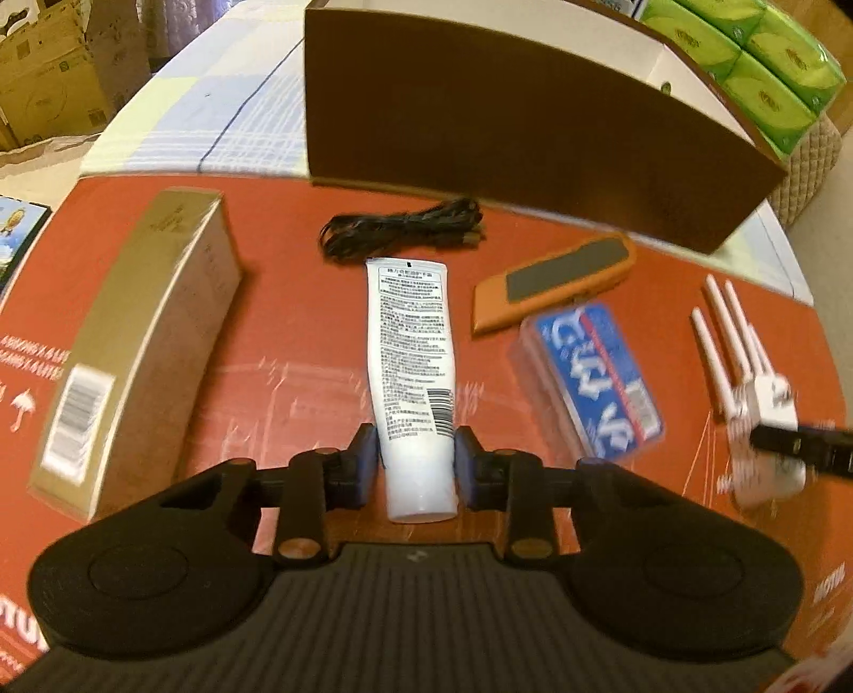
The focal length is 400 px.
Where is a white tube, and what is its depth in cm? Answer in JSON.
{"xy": [410, 343], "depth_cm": 17.0}
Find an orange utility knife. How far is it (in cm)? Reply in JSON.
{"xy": [590, 268], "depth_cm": 22.3}
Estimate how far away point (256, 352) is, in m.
0.183
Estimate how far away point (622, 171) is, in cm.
21.5
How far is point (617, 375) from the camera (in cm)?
17.4
